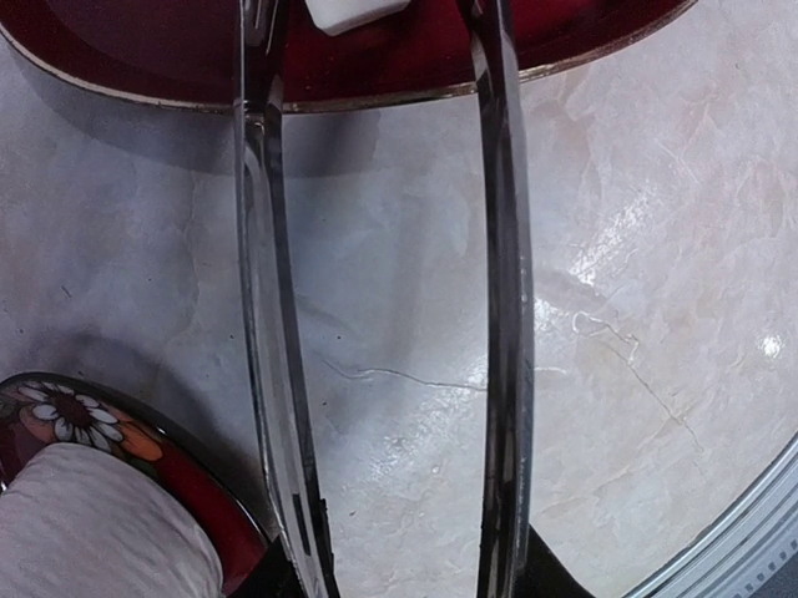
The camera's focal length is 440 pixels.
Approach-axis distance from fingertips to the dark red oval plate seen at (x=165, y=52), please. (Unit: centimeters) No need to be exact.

7 cm

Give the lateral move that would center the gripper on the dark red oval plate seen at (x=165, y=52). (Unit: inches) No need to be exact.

Left by 3 in

